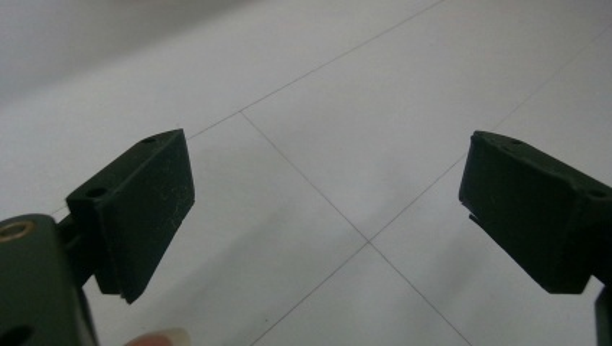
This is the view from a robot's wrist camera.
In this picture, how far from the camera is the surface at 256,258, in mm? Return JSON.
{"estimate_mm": 123}
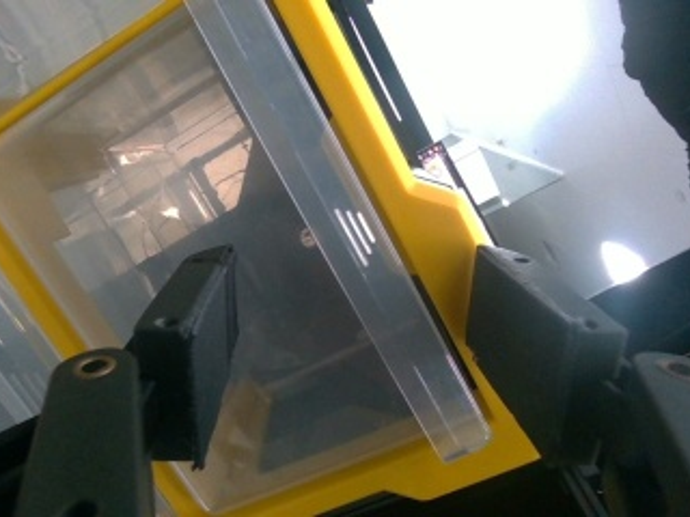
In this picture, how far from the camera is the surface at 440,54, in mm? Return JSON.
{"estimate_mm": 3009}
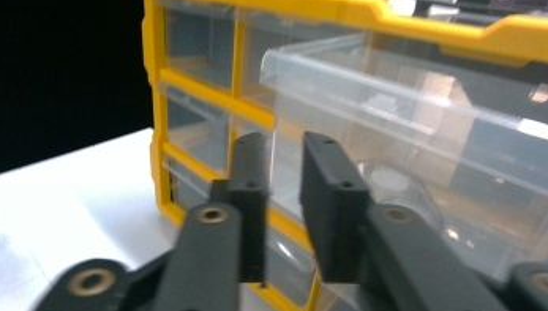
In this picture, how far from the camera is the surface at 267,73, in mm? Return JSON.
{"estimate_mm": 144}
